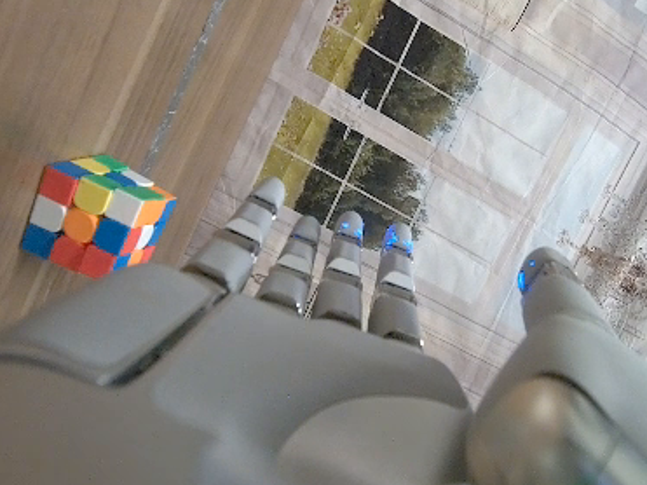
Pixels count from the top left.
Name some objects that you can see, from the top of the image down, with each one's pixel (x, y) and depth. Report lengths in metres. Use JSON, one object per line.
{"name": "printed window backdrop", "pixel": [326, 168], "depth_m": 0.628}
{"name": "colorful rubik's cube", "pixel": [93, 215], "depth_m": 0.239}

